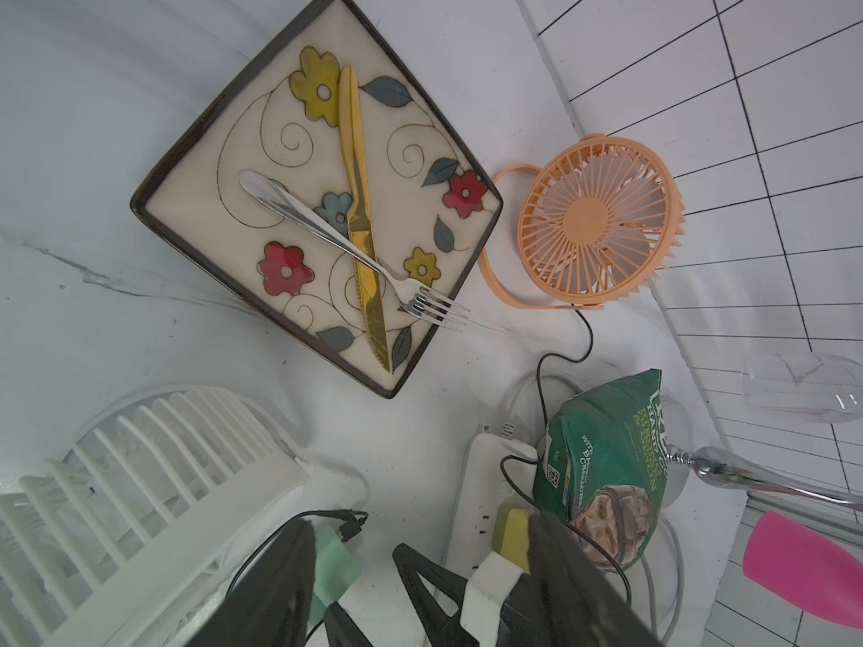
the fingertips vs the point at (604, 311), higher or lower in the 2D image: lower
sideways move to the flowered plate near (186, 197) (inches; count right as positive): -5.1
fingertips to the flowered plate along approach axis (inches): 6.6
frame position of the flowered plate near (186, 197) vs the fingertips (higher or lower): higher
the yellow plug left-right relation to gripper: right
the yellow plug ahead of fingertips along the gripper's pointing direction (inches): 5.8
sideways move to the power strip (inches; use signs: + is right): +3.0
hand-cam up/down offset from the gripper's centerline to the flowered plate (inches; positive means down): -2.1
